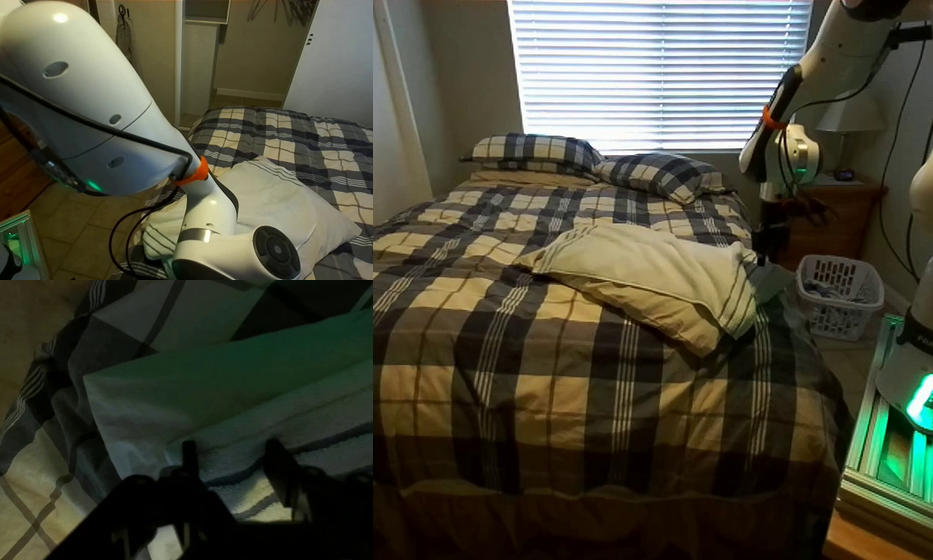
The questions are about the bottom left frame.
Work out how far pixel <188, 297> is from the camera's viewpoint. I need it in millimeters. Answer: Around 249 mm.
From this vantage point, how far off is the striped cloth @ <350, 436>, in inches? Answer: Roughly 6.3 in.
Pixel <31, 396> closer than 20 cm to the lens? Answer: No.
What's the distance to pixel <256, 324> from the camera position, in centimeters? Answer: Around 21.9 cm.
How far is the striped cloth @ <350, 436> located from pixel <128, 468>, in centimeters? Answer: Looks like 13.3 cm.
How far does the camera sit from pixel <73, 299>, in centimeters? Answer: That's 81.3 cm.
